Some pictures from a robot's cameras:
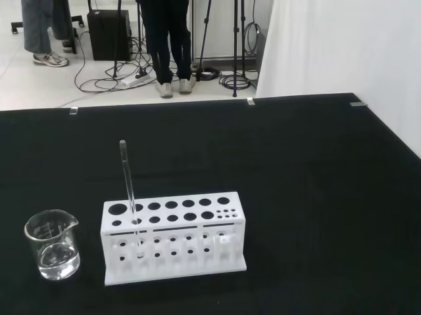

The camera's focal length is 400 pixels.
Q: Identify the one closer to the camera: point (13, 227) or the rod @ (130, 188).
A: the rod @ (130, 188)
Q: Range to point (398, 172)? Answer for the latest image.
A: 91.8 centimetres
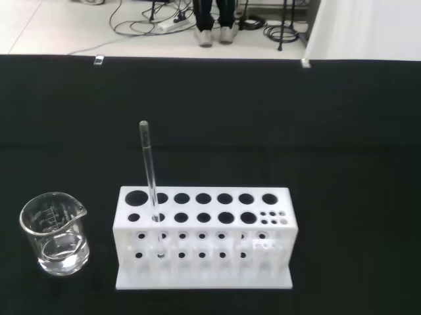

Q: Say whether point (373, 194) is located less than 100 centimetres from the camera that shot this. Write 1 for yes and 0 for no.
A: 1
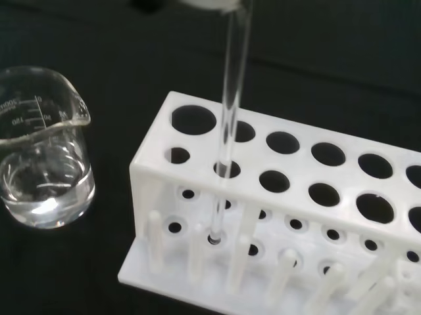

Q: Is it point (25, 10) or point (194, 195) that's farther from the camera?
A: point (25, 10)
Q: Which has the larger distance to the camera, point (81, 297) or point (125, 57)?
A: point (125, 57)
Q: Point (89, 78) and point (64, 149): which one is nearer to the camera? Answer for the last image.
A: point (64, 149)
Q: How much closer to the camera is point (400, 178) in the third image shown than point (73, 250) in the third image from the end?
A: 42.0 centimetres
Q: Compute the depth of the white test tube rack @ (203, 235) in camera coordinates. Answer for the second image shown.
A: 49.9 centimetres
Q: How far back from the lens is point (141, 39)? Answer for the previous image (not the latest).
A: 265.4 centimetres
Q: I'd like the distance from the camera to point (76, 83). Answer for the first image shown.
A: 296.6 centimetres
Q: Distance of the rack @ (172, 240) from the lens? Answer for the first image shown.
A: 66.1 centimetres
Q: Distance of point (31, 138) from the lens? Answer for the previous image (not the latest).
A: 73.8 centimetres
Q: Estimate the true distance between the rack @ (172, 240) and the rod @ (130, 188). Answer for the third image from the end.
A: 12.8 centimetres
